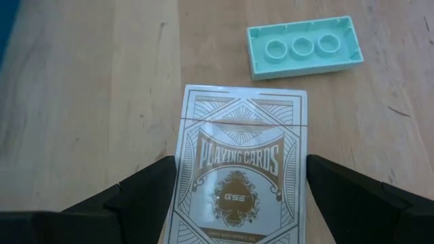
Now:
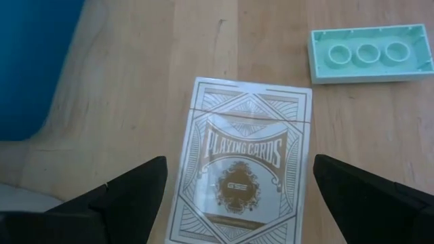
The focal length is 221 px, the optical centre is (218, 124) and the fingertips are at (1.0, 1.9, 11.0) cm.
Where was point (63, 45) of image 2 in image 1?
out of view
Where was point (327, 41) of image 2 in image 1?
[264, 37]
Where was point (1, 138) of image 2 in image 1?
out of view
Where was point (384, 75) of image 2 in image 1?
[320, 66]
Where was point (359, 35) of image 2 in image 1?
[293, 30]
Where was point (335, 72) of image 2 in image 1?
[273, 67]
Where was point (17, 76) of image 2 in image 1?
out of view
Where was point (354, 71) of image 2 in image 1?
[292, 64]
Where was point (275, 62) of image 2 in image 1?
[217, 61]
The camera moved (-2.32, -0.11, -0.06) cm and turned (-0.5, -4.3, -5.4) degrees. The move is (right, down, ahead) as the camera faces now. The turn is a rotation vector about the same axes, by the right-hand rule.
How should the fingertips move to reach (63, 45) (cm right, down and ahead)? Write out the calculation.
In image 1: out of view, so can't triangulate
Estimated depth ≈ 15.5 cm
Right of the camera ≈ -11.1 cm
Down from the camera ≈ -5.6 cm
From the fingertips = (right, down, depth) - fingertips = (-11.1, -5.6, 15.5) - (1.0, 1.9, 11.0) = (-12.1, -7.5, 4.5) cm
Between the fingers? no
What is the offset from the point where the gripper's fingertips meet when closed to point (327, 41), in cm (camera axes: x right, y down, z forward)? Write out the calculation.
In image 1: (264, 37)
Lens distortion: small
Without the rotation = (264, 37) rotated by (0.5, 4.3, 5.4) degrees = (290, 39)
Parallax in x = 290 - 327 = -37 px
Pixels from centre = 290 - 218 = 72 px
Depth = (focal length · move right - pixels from centre · move ahead) / parallax = (221 · (-2.32) - 72 · (-0.06)) / (-37) = (-512.72 - (-4.32)) / (-37) = -508.4 / (-37) = 13.7 cm
Right of the camera = (x - centre x) · depth / focal length = (327 - 218) · 13.7 / 221 = 6.8 cm
Down from the camera = (y - centre y) · depth / focal length = (41 - 124) · 13.7 / 221 = -5.1 cm
From the fingertips = (right, down, depth) - fingertips = (6.8, -5.1, 13.7) - (1.0, 1.9, 11.0) = (5.8, -7.0, 2.7) cm
Between the fingers? no
